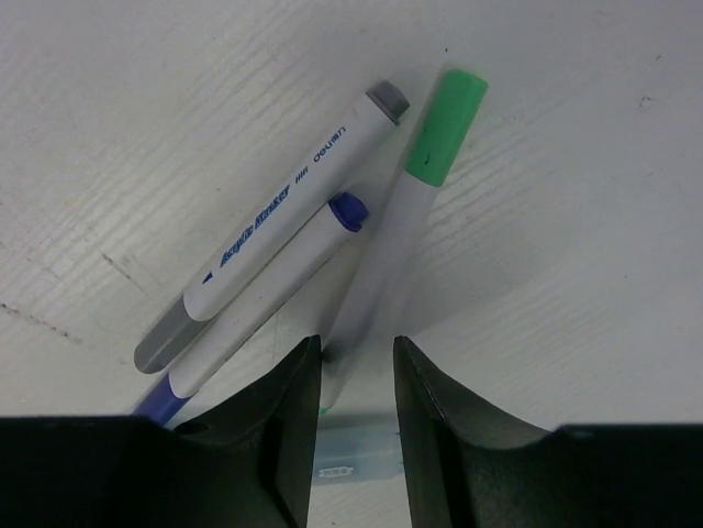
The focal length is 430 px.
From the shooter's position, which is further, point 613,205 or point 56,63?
point 613,205

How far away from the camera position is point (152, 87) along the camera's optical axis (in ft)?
0.388

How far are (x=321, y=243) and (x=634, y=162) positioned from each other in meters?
0.100

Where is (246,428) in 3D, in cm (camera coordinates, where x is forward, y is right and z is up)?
(7.3, -1.9, -2.7)

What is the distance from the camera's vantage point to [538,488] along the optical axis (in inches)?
1.60

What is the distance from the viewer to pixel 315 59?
0.117 meters

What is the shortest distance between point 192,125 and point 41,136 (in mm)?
44

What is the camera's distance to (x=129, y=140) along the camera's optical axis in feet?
0.405

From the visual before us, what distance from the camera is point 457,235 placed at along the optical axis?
0.139 m

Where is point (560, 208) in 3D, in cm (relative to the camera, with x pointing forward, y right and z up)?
(13.7, 6.4, 2.0)

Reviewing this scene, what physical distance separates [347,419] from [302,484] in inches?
2.55

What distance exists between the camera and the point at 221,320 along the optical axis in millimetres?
143

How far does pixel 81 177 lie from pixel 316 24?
0.082m

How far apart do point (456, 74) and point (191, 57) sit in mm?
72

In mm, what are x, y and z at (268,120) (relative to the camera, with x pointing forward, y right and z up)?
(123, -26, 43)

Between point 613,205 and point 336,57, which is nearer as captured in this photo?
point 336,57

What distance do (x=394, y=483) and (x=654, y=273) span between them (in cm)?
13.0

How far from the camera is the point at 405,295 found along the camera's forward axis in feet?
0.483

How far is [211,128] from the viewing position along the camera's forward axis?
0.404ft

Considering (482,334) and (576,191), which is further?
(482,334)

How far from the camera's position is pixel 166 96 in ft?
0.391
